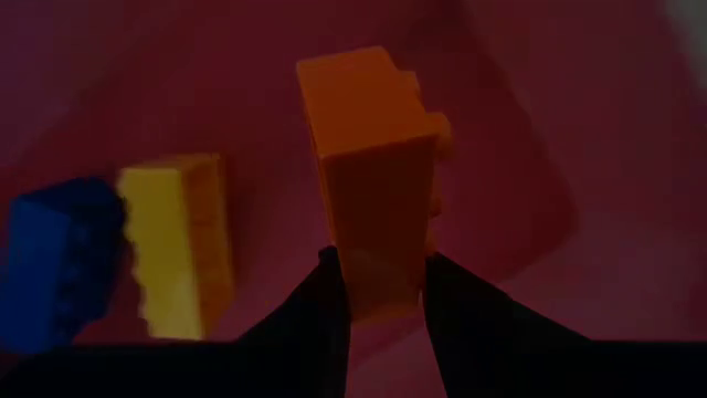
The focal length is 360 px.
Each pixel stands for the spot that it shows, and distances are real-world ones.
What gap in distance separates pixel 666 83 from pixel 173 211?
0.610ft

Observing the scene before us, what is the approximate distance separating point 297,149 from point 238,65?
0.127 feet

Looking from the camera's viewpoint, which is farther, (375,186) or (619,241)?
(619,241)

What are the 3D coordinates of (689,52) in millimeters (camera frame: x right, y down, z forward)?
(124, -55, 131)

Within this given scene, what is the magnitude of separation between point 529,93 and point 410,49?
0.049 metres

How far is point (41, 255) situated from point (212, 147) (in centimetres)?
6.9

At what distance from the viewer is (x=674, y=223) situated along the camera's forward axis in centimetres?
15.1

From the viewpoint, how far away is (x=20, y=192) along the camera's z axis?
0.154 m

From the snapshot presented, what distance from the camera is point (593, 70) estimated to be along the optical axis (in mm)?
134

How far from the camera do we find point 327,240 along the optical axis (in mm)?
158

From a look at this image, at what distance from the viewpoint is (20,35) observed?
13.5 cm

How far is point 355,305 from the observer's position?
93mm

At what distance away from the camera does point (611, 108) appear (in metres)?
0.138

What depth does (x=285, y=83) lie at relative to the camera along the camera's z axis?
0.138m

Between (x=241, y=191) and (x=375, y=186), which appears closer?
(x=375, y=186)

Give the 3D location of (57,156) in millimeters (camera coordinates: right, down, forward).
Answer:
(-126, -19, 149)

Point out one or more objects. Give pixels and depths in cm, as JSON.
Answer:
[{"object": "yellow brick", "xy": [178, 243], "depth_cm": 12.2}, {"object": "orange brick", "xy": [370, 178], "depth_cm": 6.1}, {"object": "blue brick", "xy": [61, 260], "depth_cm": 12.3}]
